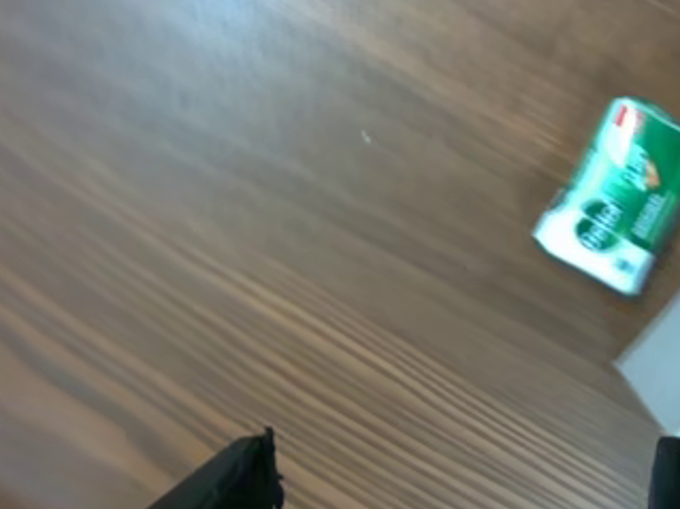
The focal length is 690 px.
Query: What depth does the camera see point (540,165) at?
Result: About 35.9 cm
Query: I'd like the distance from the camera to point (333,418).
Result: About 40.1 cm
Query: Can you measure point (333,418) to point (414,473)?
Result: About 5.6 cm
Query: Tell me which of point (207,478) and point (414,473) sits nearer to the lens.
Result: Point (207,478)
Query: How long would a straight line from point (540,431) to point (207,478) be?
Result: About 33.2 cm
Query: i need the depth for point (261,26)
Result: About 37.5 cm
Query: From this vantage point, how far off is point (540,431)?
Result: About 38.1 cm
